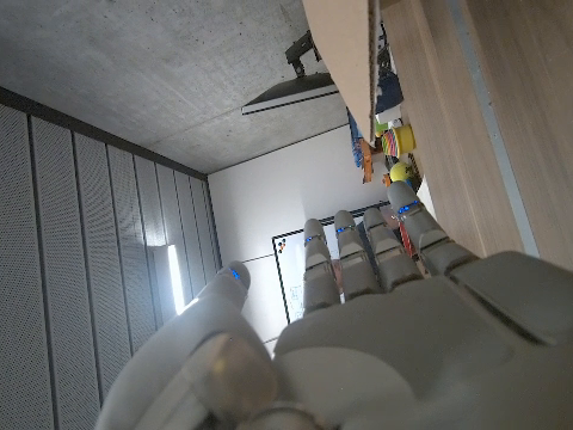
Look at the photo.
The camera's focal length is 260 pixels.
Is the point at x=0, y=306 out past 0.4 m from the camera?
Yes

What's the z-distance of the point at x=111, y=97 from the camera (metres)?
It's about 1.47 m away.

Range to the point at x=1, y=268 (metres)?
Depth: 1.08 m.

